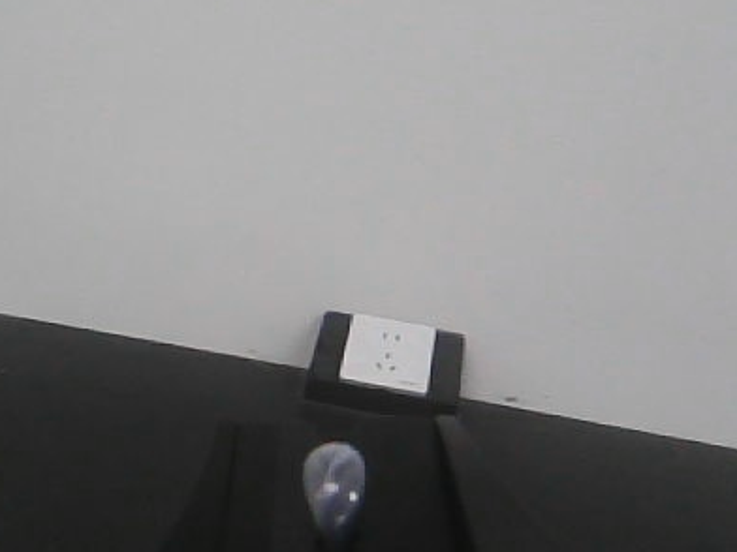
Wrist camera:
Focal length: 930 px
### How distant is the spot at (x=593, y=239) from the spot at (x=437, y=160)?
(1) 3.8 cm (2) 8.2 cm (3) 37.1 cm (4) 17.4 cm
4

### From this vantage point, how far off is the spot at (x=2, y=145)?
(1) 177.7 cm (2) 96.7 cm
2

### need distance the spot at (x=117, y=169) to the spot at (x=89, y=280)
(1) 6.7 cm (2) 12.7 cm (3) 24.1 cm (4) 45.8 cm
2

### Report the depth value at the spot at (x=593, y=239).
(1) 163.4 cm (2) 93.3 cm (3) 53.3 cm
2

